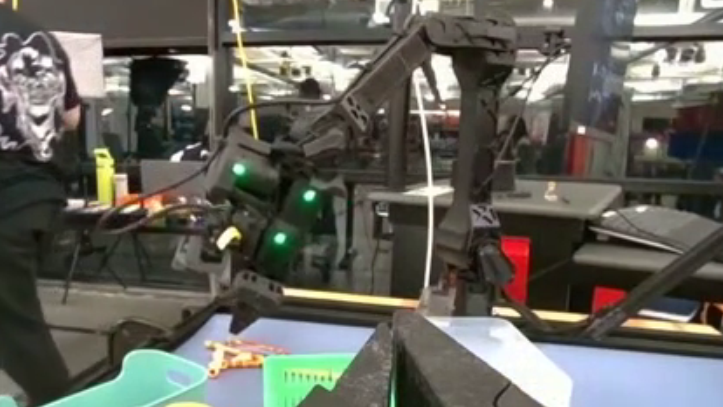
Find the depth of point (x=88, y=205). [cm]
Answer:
225
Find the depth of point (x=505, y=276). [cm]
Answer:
73
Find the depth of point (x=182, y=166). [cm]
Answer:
248
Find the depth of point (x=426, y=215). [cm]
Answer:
120
